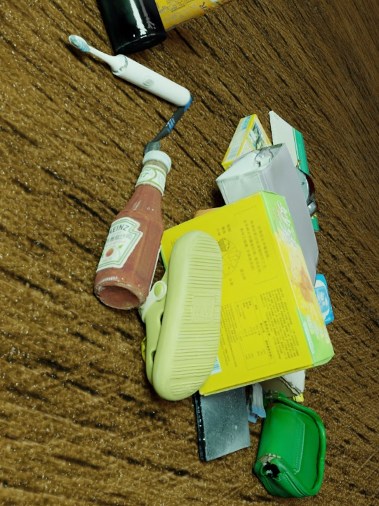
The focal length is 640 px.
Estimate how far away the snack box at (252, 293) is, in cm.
77.6
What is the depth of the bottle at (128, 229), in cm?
72.9
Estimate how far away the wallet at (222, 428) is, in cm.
82.8
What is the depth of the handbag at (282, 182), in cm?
95.5
